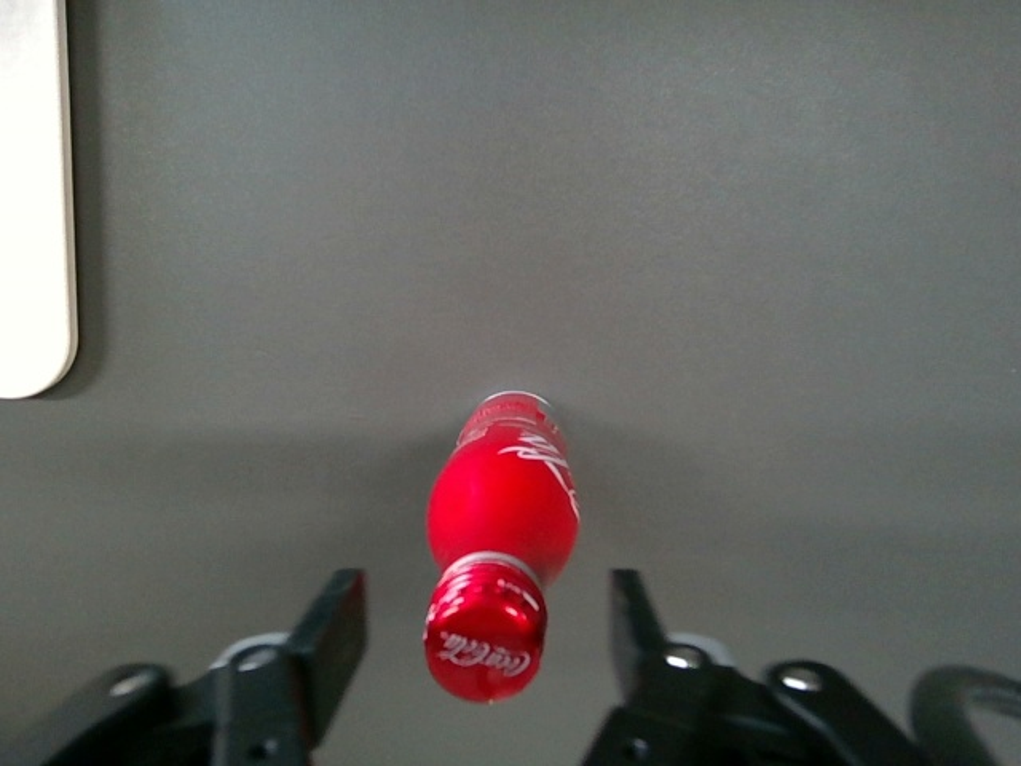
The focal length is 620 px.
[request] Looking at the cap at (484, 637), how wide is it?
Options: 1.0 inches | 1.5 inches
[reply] 1.0 inches
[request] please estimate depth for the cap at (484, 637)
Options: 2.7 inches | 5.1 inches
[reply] 5.1 inches
